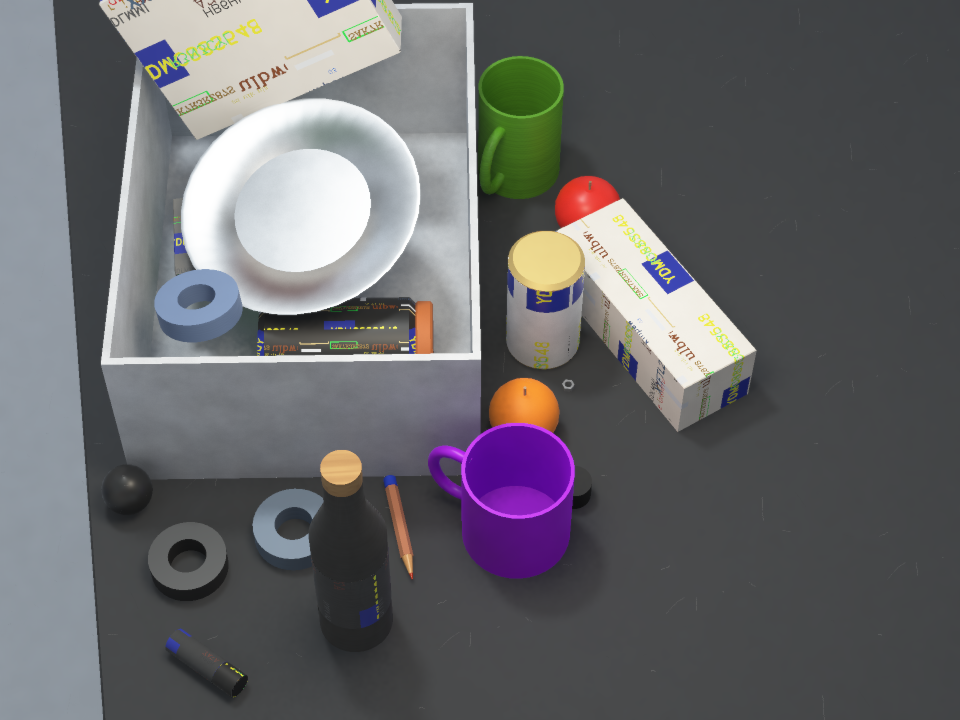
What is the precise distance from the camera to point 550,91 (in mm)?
1837

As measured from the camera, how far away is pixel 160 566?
1611 mm

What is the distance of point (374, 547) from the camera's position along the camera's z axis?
1.477 meters

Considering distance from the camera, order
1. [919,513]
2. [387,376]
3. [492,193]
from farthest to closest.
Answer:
[492,193] > [919,513] > [387,376]

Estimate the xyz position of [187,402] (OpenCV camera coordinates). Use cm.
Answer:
(-23.7, 3.5, 159.0)

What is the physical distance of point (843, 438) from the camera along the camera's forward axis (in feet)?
5.610

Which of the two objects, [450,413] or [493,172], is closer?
[450,413]

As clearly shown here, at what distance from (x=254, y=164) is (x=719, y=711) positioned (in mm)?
616

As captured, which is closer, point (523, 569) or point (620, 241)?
point (523, 569)

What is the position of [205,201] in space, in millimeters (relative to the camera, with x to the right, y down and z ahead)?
(-239, -138, 1702)

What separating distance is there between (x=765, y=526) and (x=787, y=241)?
1.032 feet

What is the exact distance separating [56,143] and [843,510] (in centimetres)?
157.3

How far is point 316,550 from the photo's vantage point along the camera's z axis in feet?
4.854

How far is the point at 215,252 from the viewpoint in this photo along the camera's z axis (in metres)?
1.680

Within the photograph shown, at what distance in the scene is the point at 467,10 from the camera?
5.830ft

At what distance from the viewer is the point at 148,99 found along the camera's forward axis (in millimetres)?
1765

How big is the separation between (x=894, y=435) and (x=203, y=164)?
25.57 inches
